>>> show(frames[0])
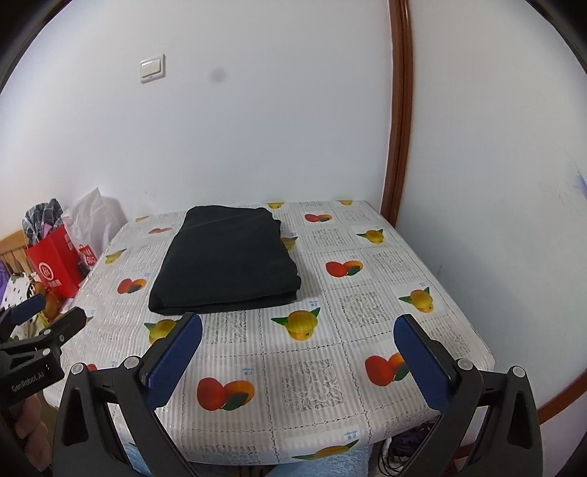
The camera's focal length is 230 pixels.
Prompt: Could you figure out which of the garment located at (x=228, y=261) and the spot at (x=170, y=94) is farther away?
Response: the spot at (x=170, y=94)

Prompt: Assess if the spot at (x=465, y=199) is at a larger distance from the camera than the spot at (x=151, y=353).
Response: yep

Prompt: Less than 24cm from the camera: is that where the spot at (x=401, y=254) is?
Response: nope

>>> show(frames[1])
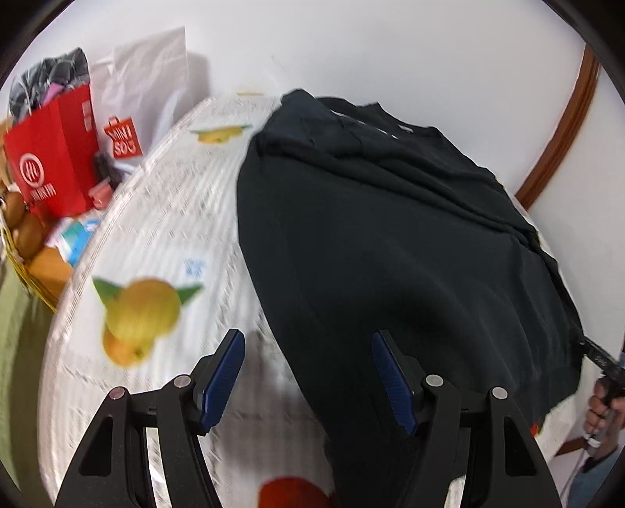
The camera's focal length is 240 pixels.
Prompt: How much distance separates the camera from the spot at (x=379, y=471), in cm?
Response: approximately 9.6cm

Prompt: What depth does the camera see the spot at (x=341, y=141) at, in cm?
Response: approximately 26.3cm

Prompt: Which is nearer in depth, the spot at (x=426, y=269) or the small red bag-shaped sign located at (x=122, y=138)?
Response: the spot at (x=426, y=269)

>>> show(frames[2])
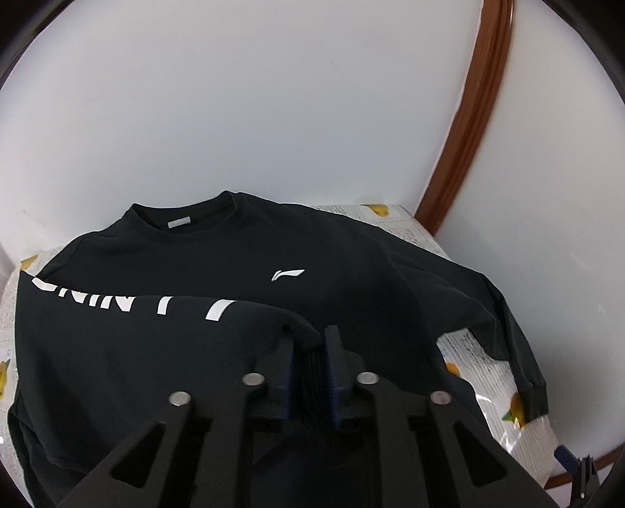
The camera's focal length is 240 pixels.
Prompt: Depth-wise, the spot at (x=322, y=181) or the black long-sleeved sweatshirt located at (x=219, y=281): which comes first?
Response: the black long-sleeved sweatshirt located at (x=219, y=281)

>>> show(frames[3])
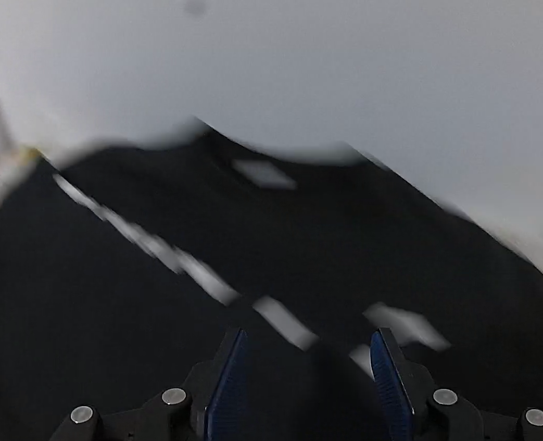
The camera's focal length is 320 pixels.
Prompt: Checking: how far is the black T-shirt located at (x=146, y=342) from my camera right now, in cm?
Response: approximately 15.6cm

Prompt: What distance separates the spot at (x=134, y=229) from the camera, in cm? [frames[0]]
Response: approximately 61.5cm

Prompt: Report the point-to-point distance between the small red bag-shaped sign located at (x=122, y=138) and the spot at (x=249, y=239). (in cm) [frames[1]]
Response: approximately 41.2cm

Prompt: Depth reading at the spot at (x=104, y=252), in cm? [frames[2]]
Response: approximately 24.0cm

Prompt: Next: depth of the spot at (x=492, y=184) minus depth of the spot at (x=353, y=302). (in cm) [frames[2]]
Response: approximately 10.3cm

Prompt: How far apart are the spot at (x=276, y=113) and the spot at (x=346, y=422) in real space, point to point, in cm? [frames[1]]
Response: approximately 36.3cm

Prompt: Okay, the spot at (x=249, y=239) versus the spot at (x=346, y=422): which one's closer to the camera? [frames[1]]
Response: the spot at (x=346, y=422)

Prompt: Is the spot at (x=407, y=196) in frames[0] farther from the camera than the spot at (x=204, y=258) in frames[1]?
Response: yep

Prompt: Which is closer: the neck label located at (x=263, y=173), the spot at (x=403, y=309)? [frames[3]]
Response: the spot at (x=403, y=309)

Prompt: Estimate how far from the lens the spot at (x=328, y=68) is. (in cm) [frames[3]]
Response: approximately 25.7cm

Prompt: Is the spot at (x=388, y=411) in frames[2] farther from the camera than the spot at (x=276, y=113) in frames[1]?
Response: nope

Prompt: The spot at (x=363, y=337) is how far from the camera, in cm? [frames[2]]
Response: approximately 24.0cm

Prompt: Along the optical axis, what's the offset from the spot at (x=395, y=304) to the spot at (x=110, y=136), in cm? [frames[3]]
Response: approximately 16.0cm

